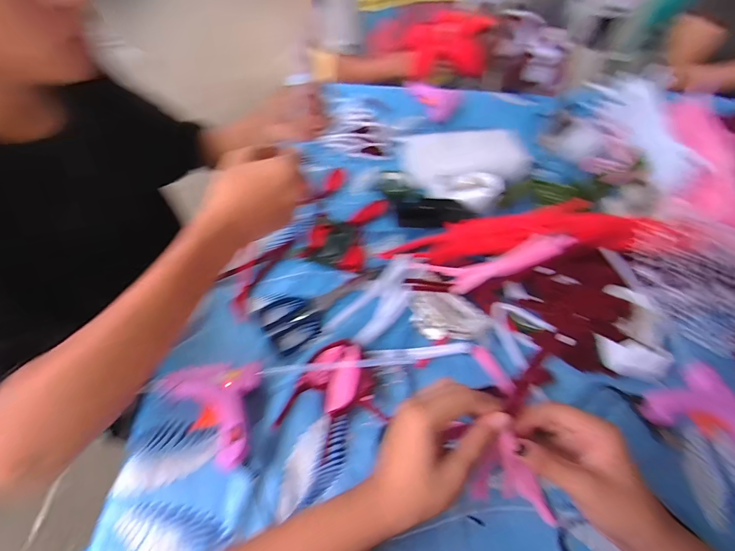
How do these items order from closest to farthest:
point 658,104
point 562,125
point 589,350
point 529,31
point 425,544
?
1. point 425,544
2. point 589,350
3. point 529,31
4. point 658,104
5. point 562,125

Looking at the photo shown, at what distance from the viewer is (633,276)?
442mm

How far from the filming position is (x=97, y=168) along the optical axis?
1.804 ft

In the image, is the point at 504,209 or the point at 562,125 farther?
the point at 562,125

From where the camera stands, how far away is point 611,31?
1496 mm

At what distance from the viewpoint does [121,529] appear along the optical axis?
0.328 metres

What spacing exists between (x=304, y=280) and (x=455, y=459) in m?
0.296

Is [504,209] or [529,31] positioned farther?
[504,209]

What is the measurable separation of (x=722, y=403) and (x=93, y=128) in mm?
855

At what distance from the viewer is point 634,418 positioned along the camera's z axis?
1.264 feet

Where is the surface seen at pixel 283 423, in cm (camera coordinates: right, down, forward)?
(-8.8, 15.6, 38.3)

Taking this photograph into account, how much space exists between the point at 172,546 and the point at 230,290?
26.7 cm

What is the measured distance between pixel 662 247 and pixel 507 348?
0.714ft

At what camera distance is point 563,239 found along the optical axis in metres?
0.458

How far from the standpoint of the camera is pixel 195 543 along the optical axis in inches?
12.75

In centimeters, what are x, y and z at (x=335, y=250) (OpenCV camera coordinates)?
(-4.6, -3.5, 51.7)

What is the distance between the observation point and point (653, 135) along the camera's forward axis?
57.9cm

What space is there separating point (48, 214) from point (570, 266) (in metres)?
0.702

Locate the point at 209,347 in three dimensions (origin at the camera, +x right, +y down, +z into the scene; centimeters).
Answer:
(-18.8, 8.6, 43.4)

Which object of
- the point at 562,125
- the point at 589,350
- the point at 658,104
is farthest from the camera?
the point at 562,125

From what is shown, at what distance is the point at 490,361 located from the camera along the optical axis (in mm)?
428

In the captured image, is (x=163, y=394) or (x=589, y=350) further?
(x=589, y=350)

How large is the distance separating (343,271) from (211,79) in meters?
0.764
